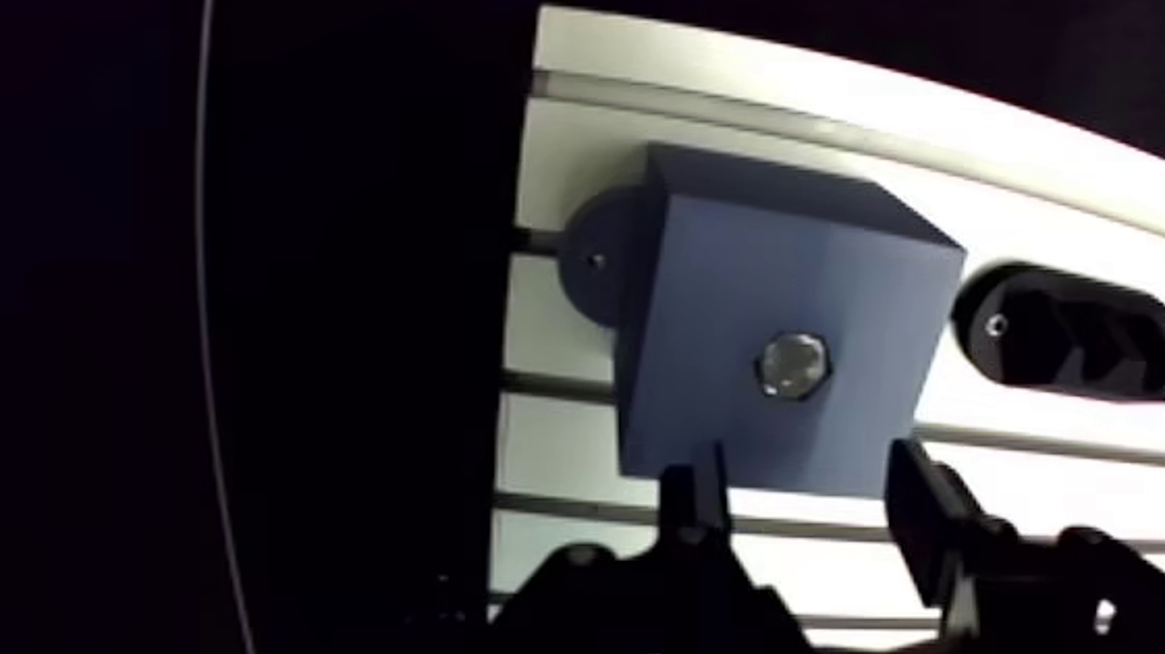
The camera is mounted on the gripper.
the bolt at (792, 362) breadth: 18 millimeters.
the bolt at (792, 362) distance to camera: 193 millimeters.
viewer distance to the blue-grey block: 179 millimeters.
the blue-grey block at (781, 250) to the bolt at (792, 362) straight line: 29 millimeters.
